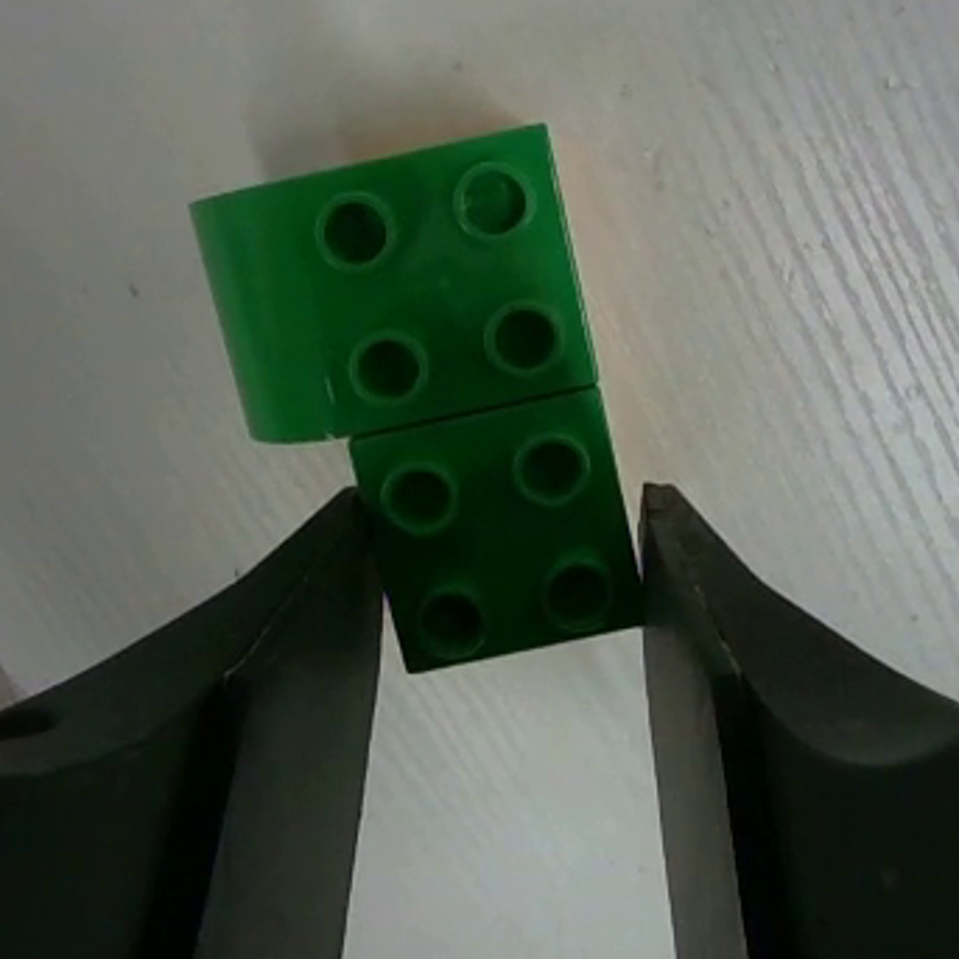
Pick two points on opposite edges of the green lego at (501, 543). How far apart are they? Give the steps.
Actual size: about 3.0 cm
Endpoints: (474, 415), (524, 651)
Apparent size = sqrt((524 - 474)^2 + (651 - 415)^2) = 241 px
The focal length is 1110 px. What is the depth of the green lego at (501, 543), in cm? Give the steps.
Distance = focal length * actual size / apparent size = 1110 * 3.0 / 241 = 13.8 cm
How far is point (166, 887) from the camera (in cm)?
6.3
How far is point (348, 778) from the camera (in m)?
0.114
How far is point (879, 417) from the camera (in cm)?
17.3
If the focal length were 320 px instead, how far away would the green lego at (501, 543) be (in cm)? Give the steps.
Distance = focal length * actual size / apparent size = 320 * 3.0 / 241 = 4.0 cm
